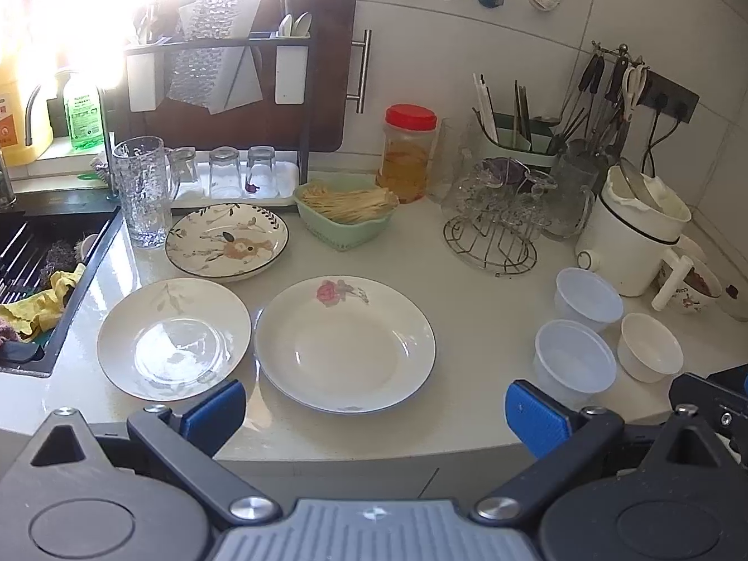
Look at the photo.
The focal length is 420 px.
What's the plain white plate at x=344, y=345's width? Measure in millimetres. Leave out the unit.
202
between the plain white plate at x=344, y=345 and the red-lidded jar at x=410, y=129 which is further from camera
red-lidded jar
